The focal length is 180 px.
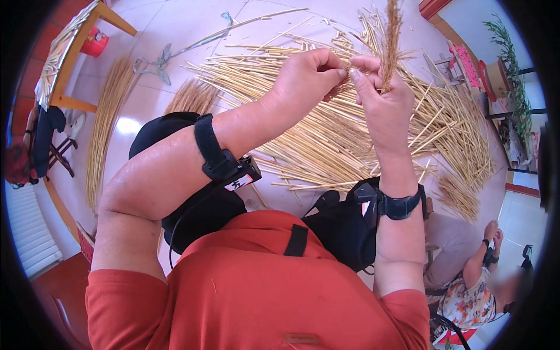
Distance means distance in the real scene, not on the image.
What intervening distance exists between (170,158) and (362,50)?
82.7 cm

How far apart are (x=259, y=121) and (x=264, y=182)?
0.478 meters

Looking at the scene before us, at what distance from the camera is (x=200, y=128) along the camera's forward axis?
17.1 cm

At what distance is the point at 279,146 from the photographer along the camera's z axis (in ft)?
2.036

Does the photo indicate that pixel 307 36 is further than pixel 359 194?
Yes

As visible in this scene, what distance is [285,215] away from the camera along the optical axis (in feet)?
1.235

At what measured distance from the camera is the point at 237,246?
243 mm

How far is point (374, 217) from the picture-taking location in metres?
0.243

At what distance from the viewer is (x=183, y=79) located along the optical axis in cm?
60.1

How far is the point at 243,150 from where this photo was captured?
0.624 feet

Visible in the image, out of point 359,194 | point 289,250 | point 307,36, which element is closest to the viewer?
point 359,194

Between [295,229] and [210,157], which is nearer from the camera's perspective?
[210,157]

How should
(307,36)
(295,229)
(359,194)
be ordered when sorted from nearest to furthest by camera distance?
(359,194), (295,229), (307,36)

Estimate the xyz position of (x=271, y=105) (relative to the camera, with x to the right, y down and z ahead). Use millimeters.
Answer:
(-8, -64, 177)

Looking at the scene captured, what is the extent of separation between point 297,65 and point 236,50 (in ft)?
1.979

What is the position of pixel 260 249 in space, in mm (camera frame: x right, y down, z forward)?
(-29, 125, 252)

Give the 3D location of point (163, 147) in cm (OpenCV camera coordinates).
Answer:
(-12.3, -2.1, 16.2)

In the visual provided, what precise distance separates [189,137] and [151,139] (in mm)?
113

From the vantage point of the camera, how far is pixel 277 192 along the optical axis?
2.152 feet

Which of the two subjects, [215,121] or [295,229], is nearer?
[215,121]

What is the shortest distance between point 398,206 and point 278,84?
0.223 metres

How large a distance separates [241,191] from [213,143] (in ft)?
1.643

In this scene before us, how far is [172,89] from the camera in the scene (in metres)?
0.613
